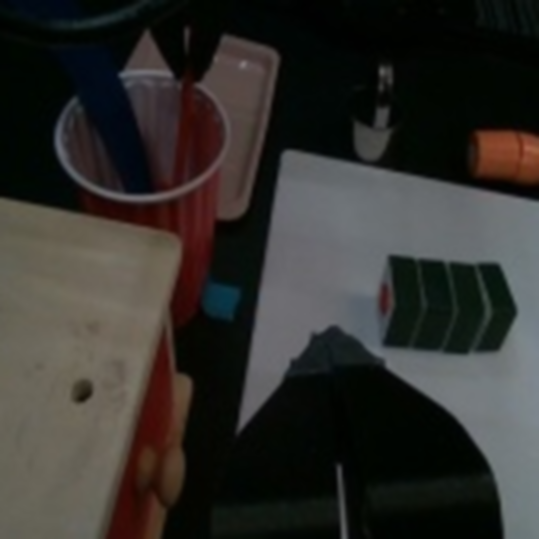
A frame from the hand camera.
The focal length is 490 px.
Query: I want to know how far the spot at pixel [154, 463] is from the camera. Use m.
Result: 0.231 m
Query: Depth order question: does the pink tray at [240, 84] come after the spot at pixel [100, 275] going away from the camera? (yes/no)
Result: yes
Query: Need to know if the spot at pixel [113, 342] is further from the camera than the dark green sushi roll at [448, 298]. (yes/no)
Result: no
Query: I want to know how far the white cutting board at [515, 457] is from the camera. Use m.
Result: 0.301 m
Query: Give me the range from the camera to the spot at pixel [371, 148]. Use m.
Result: 0.443 m
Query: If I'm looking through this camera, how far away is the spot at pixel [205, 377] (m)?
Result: 0.324 m
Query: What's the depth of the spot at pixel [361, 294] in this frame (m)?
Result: 0.368 m
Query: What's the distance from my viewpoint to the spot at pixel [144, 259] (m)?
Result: 0.239 m
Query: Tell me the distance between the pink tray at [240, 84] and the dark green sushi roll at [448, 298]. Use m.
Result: 0.286 m
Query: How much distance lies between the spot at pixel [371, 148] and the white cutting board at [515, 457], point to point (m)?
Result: 0.234 m
